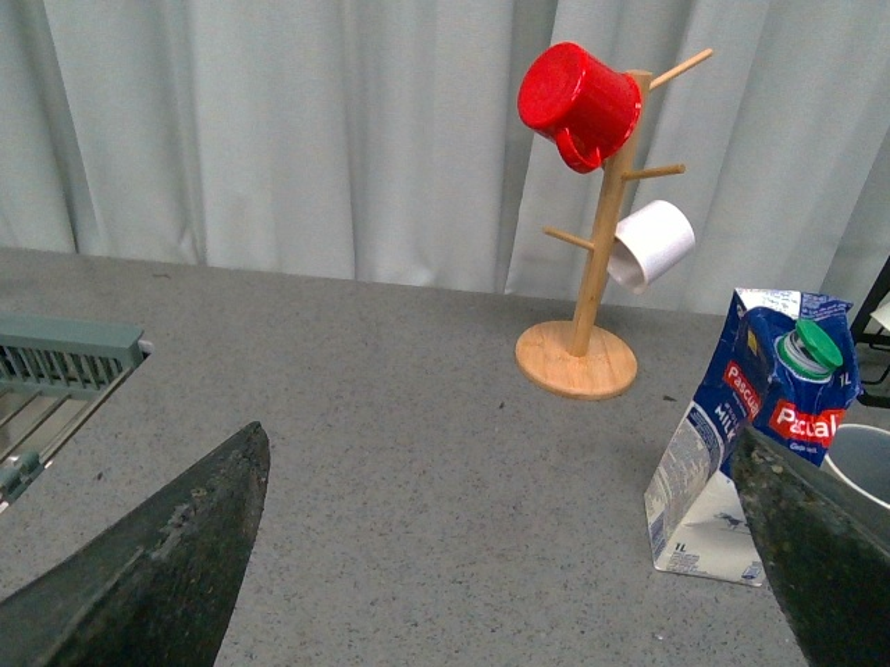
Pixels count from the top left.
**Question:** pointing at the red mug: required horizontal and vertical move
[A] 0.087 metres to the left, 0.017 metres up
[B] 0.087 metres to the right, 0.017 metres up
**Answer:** B

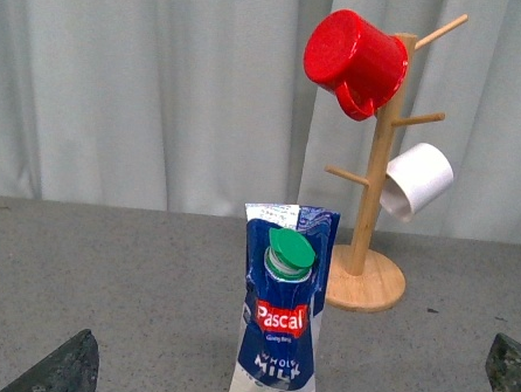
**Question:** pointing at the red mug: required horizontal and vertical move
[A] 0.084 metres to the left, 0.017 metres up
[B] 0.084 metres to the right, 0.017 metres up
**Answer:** B

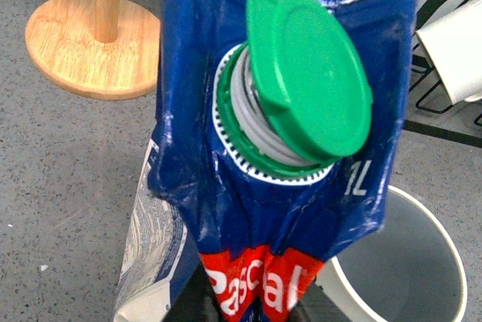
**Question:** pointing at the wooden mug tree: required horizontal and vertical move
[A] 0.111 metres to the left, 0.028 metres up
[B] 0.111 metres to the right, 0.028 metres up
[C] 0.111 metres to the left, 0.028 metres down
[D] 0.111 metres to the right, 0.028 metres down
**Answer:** A

